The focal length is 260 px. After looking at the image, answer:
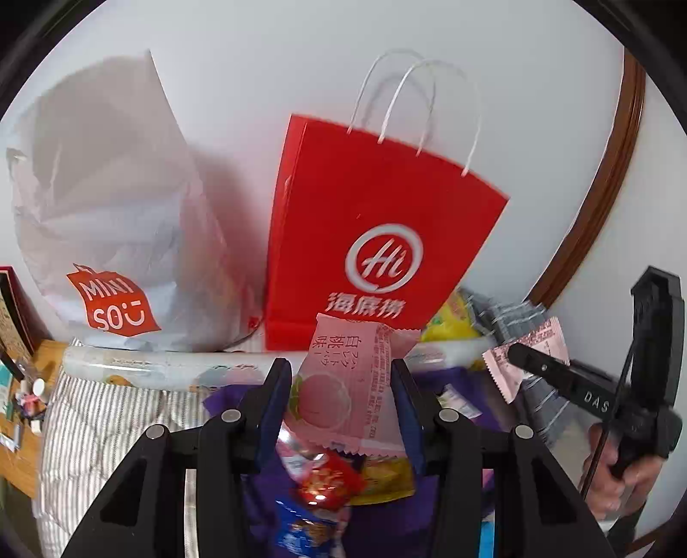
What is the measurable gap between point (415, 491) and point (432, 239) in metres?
0.277

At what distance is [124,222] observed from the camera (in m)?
0.136

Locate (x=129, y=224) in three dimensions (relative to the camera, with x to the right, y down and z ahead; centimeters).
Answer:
(-15.0, -5.3, 14.0)

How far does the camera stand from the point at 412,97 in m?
0.243

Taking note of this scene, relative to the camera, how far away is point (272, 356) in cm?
27.5

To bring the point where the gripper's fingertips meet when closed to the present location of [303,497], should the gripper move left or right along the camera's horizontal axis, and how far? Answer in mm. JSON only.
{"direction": "left", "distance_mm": 28}

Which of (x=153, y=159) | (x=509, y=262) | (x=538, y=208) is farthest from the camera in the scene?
(x=509, y=262)

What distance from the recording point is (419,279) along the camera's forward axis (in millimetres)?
299

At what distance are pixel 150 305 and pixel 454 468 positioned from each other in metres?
0.249

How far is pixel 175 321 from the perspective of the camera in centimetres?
21.7

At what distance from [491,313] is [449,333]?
93 mm

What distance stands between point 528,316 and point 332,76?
0.588 metres

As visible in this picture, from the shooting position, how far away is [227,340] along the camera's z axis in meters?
0.291

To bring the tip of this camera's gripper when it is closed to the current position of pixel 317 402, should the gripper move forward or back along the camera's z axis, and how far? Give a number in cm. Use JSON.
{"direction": "back", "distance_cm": 1.8}

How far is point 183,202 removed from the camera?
0.173 meters

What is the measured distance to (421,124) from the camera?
0.270m

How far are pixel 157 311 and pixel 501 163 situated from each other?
50.1 cm

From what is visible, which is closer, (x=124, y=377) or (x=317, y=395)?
(x=317, y=395)

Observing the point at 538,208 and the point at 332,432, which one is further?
the point at 538,208

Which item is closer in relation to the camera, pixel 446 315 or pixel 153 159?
pixel 153 159

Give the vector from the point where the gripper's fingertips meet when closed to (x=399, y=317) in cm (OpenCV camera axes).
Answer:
(7.9, -1.0, 20.6)

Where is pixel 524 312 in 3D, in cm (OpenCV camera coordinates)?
(42.2, 3.3, 49.0)

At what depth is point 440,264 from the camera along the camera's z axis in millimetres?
288

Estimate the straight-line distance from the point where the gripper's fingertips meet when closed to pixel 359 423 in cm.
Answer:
3.5

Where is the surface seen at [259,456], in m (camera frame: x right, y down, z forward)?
(-0.023, 0.046, 0.064)

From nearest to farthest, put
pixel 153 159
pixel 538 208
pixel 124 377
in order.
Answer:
pixel 153 159
pixel 124 377
pixel 538 208

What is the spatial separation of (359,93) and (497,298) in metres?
0.553
